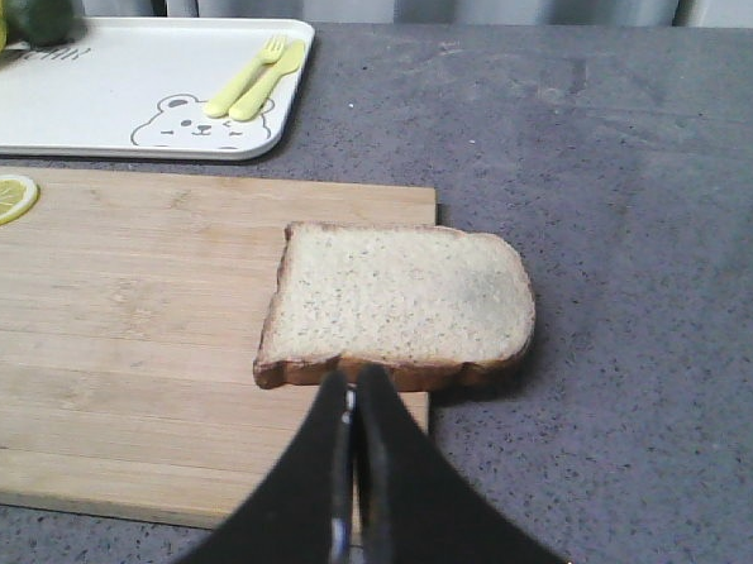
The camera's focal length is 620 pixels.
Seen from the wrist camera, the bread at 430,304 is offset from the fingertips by 0.04 m to the right.
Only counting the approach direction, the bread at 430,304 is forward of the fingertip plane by 0.19 m.
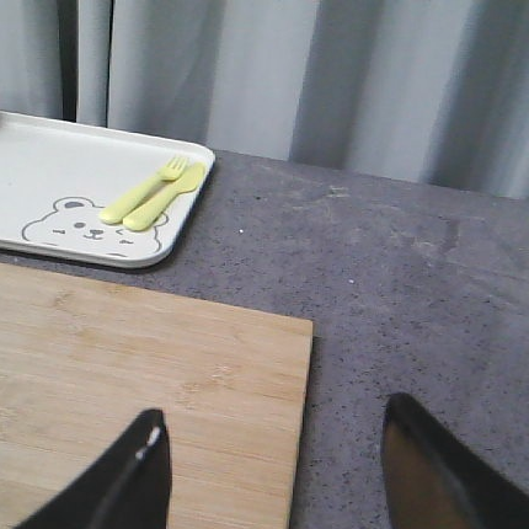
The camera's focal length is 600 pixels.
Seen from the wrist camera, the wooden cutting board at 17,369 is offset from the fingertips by 0.15 m to the left.
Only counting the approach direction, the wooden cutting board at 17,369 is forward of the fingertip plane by 0.22 m.
